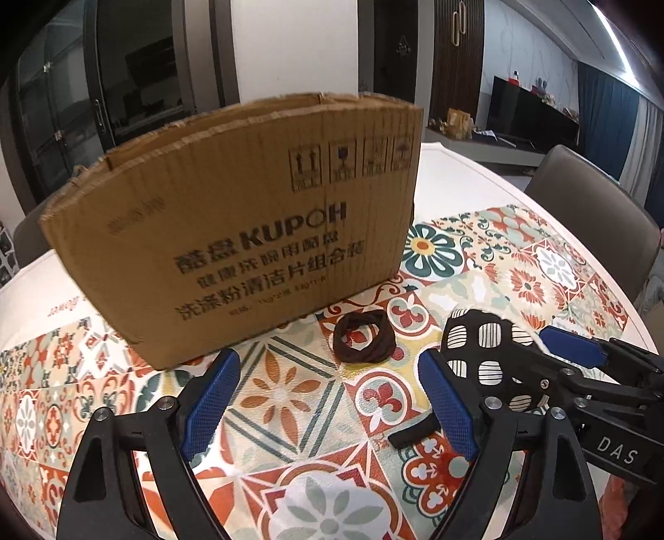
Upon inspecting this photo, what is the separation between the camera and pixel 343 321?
0.596 ft

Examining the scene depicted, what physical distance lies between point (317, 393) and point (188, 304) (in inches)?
4.09

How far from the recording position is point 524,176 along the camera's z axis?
231.7cm

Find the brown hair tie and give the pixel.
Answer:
(363, 336)

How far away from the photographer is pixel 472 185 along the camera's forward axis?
38.3 cm

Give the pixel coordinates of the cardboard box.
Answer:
(249,249)

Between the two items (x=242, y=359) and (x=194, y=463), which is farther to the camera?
(x=242, y=359)

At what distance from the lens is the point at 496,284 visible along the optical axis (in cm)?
22.7

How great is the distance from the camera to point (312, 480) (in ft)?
0.403

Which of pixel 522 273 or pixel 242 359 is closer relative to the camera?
pixel 242 359

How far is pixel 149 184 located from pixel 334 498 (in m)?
0.195

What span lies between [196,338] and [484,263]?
0.289 meters

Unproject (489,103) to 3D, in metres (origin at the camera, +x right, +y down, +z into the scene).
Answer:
(1.726, -1.925, 1.827)

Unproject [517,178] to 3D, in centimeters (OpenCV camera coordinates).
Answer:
(223.0, -122.9, 223.1)

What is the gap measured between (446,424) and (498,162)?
295.2cm

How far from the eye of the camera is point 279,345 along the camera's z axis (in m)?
0.191

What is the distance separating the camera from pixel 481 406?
0.068 metres

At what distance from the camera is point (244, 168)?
104mm

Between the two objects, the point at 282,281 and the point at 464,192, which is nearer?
the point at 282,281
